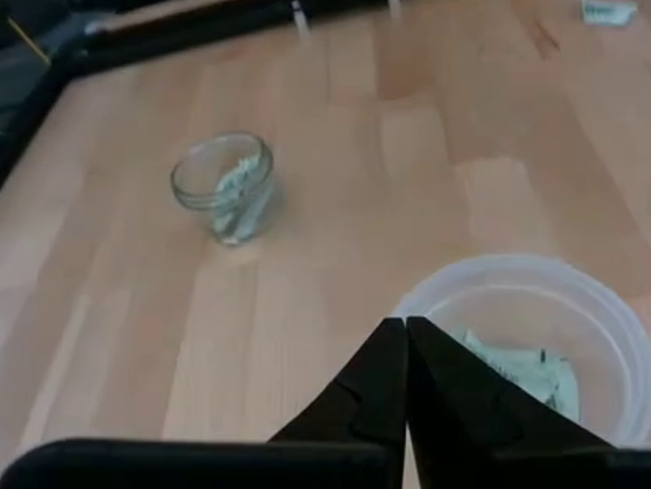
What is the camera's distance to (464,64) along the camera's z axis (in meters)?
0.45

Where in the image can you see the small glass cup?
[222,189]

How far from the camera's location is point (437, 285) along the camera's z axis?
0.770ft

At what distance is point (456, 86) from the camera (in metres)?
0.43

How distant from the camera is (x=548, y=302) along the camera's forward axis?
0.747 feet

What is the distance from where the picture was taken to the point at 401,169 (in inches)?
14.67

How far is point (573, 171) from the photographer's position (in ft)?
1.07

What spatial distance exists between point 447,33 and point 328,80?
0.12 meters

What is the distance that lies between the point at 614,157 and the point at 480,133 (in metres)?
0.09

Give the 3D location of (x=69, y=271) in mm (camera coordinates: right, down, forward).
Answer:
(-196, 20, 392)

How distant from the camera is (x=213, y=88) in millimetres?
535

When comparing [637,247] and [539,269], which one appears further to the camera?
[637,247]

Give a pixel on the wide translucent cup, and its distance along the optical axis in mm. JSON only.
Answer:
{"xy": [523, 356], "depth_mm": 244}

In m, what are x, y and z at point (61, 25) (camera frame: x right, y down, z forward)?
(-1.609, -1.334, 3.140)

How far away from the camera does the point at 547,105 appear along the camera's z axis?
0.38m

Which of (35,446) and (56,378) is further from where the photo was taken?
(56,378)

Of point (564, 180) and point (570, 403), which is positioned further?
point (564, 180)

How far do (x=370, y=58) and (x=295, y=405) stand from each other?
0.35 metres

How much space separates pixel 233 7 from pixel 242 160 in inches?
14.25
